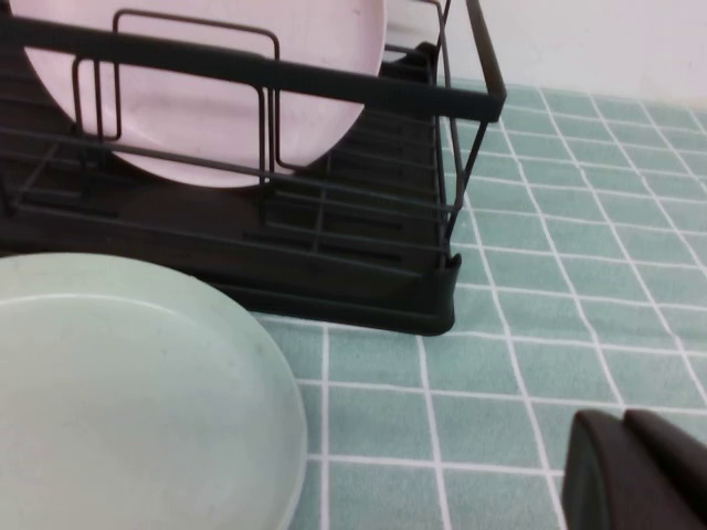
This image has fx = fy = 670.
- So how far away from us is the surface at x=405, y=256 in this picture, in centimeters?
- 37.8 centimeters
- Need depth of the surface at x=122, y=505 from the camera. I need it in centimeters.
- 25.9 centimeters
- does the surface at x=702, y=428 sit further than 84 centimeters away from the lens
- no
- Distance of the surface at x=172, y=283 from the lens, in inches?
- 12.8 inches
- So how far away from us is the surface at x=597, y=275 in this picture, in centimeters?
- 42.1 centimeters
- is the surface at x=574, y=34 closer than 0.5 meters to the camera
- no
